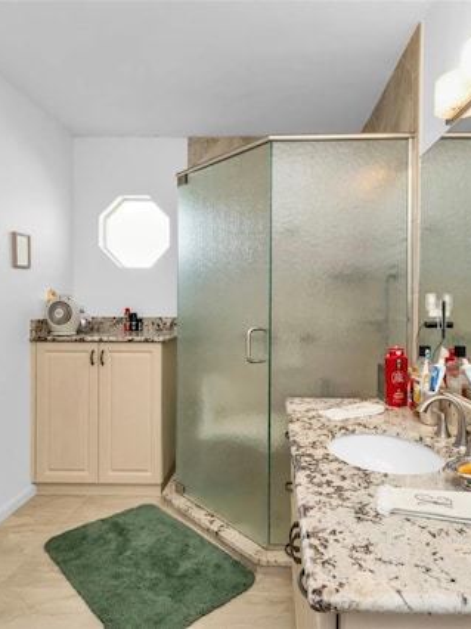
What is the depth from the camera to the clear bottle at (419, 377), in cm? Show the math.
Opposite edges: (422, 346), (418, 404)
Real size parallel to the image plane ~ 21.2 cm
Size in the image = sqrt((422 - 418)**2 + (404 - 346)**2) = 58 px
Focal length ~ 440 px
Depth = focal length * real size / size in the image = 440 * 21.2 / 58 = 160.8 cm
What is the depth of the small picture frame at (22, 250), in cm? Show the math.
Opposite edges: (21, 232), (21, 269)
Real size parallel to the image plane ~ 20.9 cm
Size in the image = 269 - 232 = 37 px
Depth = focal length * real size / size in the image = 440 * 20.9 / 37 = 248.5 cm
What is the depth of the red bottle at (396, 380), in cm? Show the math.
Opposite edges: (396, 346), (396, 407)
Real size parallel to the image plane ~ 24.0 cm
Size in the image = 407 - 346 = 61 px
Depth = focal length * real size / size in the image = 440 * 24.0 / 61 = 173.1 cm
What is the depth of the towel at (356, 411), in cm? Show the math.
Opposite edges: (322, 416), (385, 406)
Real size parallel to the image plane ~ 23.6 cm
Size in the image = sqrt((385 - 322)**2 + (416 - 406)**2) = 64 px
Depth = focal length * real size / size in the image = 440 * 23.6 / 64 = 162.2 cm
